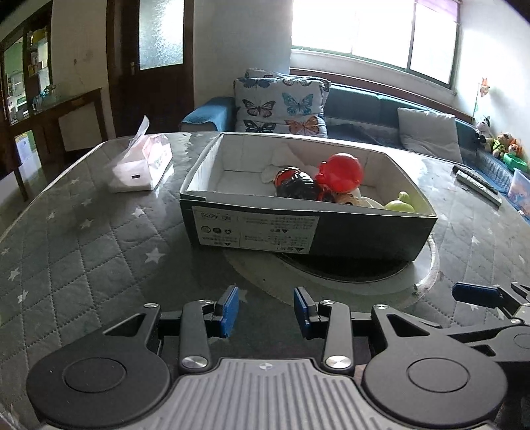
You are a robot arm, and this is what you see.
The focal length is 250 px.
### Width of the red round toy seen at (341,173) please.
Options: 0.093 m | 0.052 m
0.052 m

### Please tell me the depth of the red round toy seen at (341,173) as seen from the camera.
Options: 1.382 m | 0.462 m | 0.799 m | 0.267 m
0.267 m

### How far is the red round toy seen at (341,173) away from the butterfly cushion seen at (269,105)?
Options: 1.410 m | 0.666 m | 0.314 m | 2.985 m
1.410 m

